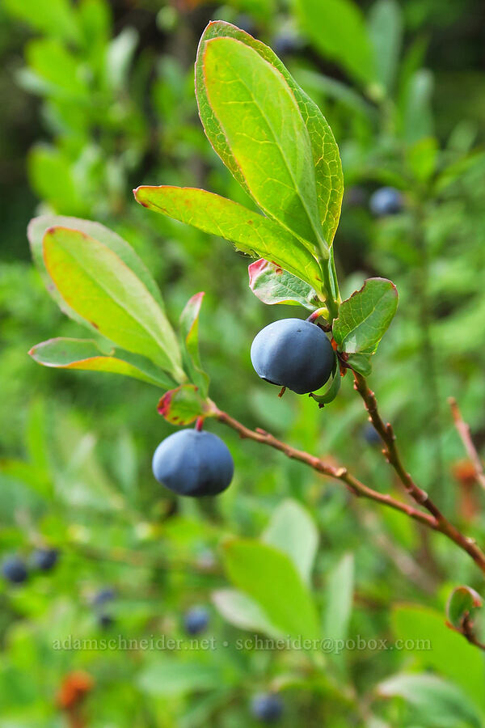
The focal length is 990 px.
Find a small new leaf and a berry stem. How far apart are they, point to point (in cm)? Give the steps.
Small new leaf: pixel (192, 342), depth ≈ 11.5 cm
Berry stem: pixel (326, 470), depth ≈ 11.0 cm
Offset in the image plane ≈ 2.1 cm
Depth offset = 11.5 − 11.0 = 0.5 cm
Distance = √(offset in the image plane² + depth offset²) = √(2.1² + 0.5²) = 2.2 cm
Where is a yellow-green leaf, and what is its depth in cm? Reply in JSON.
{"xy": [110, 297], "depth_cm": 11.2}
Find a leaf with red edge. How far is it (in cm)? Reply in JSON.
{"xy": [309, 117], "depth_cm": 9.7}
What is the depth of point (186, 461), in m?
0.119
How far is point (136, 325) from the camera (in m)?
0.115
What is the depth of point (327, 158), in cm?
9.8
